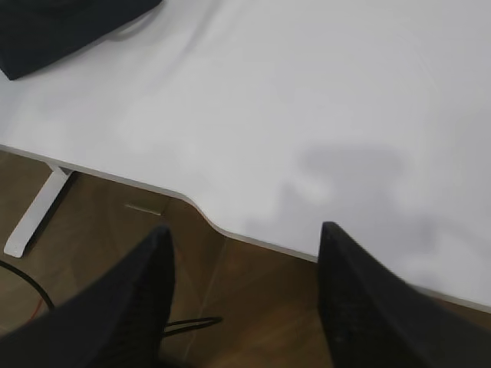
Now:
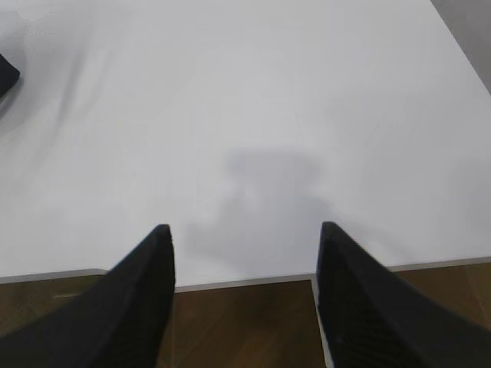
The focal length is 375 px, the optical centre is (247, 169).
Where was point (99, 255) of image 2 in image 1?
[184, 182]
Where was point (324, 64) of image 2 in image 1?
[461, 67]
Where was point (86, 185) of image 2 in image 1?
[190, 117]
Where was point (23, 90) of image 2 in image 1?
[161, 13]
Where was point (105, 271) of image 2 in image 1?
[185, 197]
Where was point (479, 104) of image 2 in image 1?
out of view
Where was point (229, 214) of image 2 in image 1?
[310, 186]
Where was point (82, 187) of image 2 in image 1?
[186, 117]
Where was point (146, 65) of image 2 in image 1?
[276, 19]
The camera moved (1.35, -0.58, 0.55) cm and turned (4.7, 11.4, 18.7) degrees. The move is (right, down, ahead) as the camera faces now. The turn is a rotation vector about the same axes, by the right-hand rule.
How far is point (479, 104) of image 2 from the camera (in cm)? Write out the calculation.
In image 1: out of view, so can't triangulate
Estimated depth: about 42.0 cm
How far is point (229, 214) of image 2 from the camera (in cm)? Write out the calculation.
In image 1: (310, 186)
Lens distortion: small
Without the rotation = (310, 186) rotated by (-4.7, -11.4, -18.7) degrees = (243, 207)
Disparity in x = 243 - 229 = 14 px
Pixels from centre = 243 - 247 = -4 px
Depth = (focal length * move right - pixels from centre * move ahead) / disparity = (375 * 1.35 - (-4) * 0.55) / 14 = (506.25 - (-2.2)) / 14 = 508.45 / 14 = 36.3 cm
